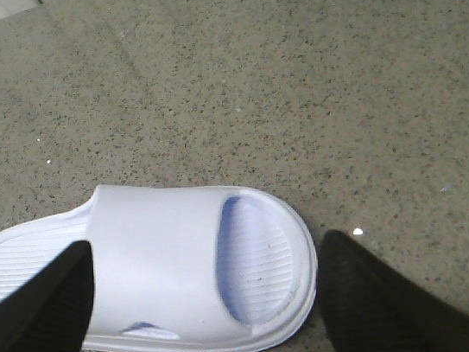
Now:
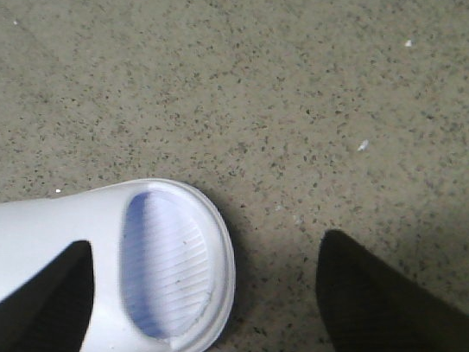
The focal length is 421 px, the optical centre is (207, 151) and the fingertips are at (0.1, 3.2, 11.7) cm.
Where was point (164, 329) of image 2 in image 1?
[246, 317]
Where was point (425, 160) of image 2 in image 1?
out of view
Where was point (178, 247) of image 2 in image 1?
[262, 250]
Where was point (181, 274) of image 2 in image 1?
[264, 273]
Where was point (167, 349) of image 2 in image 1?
[248, 334]
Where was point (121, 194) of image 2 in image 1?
[217, 194]
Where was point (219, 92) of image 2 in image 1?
[308, 120]
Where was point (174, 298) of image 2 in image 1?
[256, 293]
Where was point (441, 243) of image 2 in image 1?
out of view
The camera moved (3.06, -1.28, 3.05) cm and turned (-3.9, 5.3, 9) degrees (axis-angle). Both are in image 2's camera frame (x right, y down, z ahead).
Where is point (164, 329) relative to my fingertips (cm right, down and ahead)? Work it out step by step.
Match in image 1: (246, 317)
Lens distortion: small
With the camera's turn undone = (246, 317) rotated by (3.9, -5.3, -9) degrees = (229, 279)
Shift in x = 229 − 164 = 65 px
Pixels from centre = 229 − 207 = 22 px
Depth = (focal length × move right − pixels from centre × move ahead) / shift = (421 × 3.06 − 22 × 3.05) / 65 = (1288.26 − 67.1) / 65 = 1221.16 / 65 = 18.8 cm
Right of the camera = (x − centre x) × depth / focal length = (164 − 207) × 18.8 / 421 = -1.9 cm
Down from the camera = (y − centre y) × depth / focal length = (329 − 151) × 18.8 / 421 = 7.9 cm
Offset = (right, down, depth) − fingertips = (-1.9, 7.9, 18.8) − (0.1, 3.2, 11.7) = (-2.0, 4.7, 7.1) cm
If I closed now, would that point be between the fingertips? no
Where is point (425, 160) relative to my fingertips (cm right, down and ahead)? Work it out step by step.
Match in image 1: out of view, so can't triangulate
Depth ≈ 20.6 cm
Right of the camera = (x − centre x) × depth / focal length = (425 − 207) × 20.6 / 421 = 10.7 cm
Down from the camera = (y − centre y) × depth / focal length = (160 − 151) × 20.6 / 421 = 0.4 cm
Offset = (right, down, depth) − fingertips = (10.7, 0.4, 20.6) − (0.1, 3.2, 11.7) = (10.6, -2.8, 8.9) cm
If I closed now, would that point be between the fingertips? no
